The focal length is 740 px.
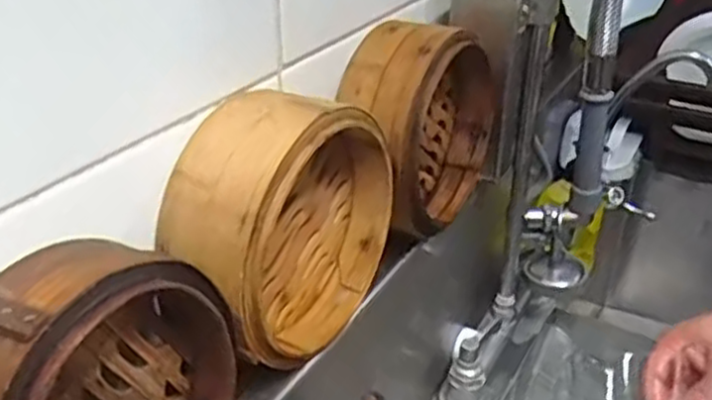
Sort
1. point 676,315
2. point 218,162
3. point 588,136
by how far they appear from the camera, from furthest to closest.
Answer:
point 676,315 → point 588,136 → point 218,162

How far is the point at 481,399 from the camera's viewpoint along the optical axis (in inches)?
29.67

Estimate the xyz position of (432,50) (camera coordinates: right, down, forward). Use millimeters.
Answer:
(55, -108, 532)

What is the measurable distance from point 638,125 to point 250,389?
99.0 cm

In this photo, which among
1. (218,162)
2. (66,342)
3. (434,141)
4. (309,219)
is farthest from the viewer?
(434,141)

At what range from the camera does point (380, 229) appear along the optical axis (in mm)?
521

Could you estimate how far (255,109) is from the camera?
0.427m

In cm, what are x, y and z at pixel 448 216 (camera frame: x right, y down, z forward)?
(7.7, 1.4, 61.3)

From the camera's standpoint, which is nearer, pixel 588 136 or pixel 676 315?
pixel 588 136

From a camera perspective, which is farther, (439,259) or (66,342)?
(439,259)

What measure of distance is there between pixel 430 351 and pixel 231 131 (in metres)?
0.430

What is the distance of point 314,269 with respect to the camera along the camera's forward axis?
1.671ft

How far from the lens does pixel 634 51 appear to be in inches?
48.56

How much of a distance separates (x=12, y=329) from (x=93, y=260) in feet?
0.169

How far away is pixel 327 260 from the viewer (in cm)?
51.9

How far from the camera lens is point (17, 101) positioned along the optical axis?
0.545 m

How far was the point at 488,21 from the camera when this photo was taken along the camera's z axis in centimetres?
61.2

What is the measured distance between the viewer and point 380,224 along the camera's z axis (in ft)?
1.714

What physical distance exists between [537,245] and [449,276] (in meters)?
0.103

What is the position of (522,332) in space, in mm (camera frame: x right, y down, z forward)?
(193, 154, 860)

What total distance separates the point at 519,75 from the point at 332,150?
242 mm

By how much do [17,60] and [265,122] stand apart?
9.57 inches

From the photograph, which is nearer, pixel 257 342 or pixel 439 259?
pixel 257 342
